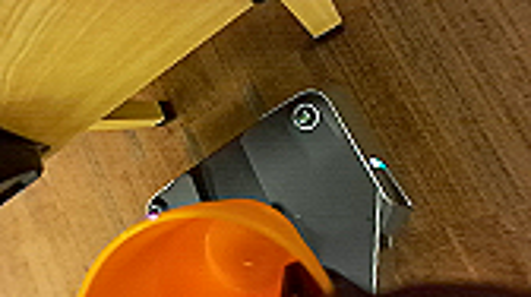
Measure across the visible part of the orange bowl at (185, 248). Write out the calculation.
Actual size ≈ 9.0 cm
Edge pixels: (105, 248), (308, 248)
Size in pixels = 308 - 105 = 203 px
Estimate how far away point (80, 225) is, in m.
1.528
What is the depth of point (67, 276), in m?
1.655
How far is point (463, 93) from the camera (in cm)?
69.1
